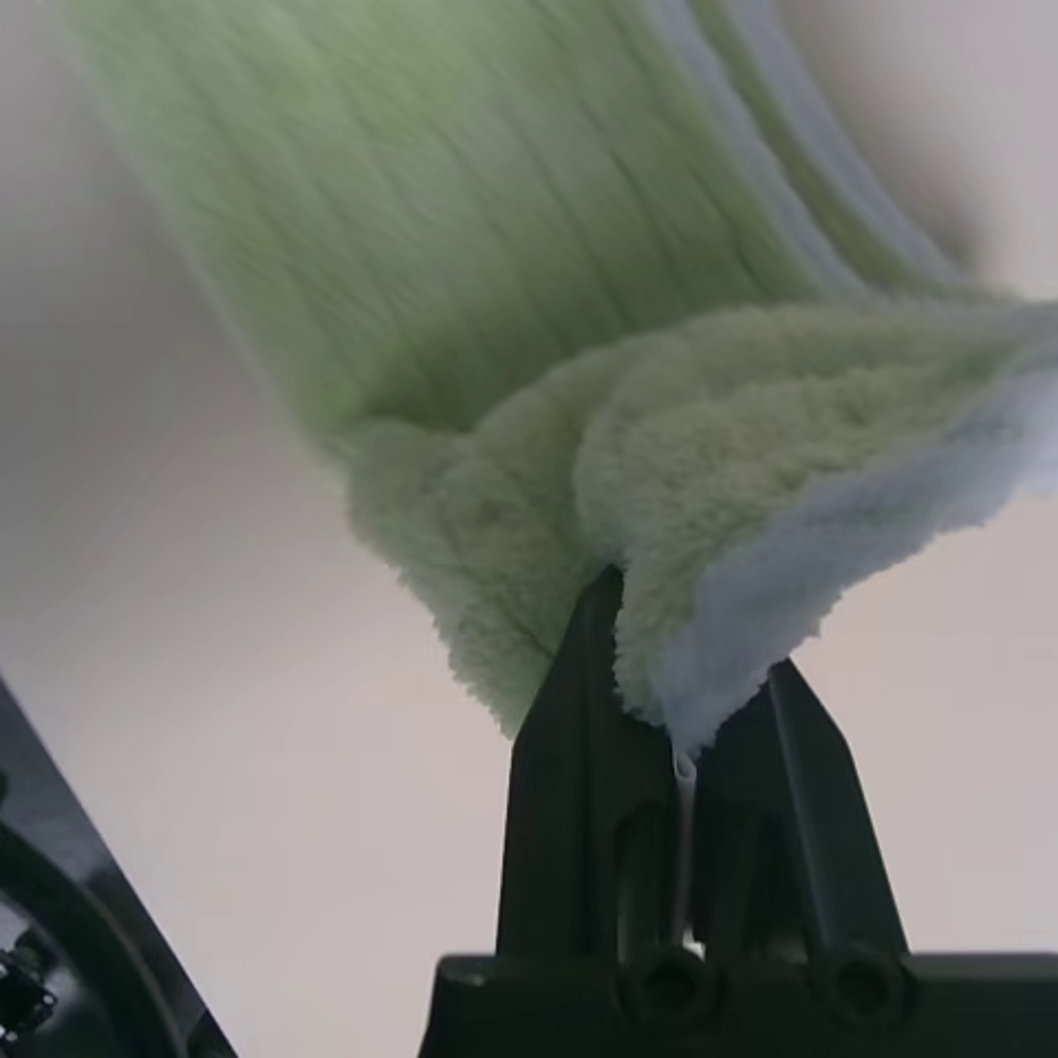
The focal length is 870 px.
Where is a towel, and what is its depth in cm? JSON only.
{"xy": [567, 270], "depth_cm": 18.0}
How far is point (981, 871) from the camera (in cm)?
20.1
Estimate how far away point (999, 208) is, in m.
0.17
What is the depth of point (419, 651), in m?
0.20
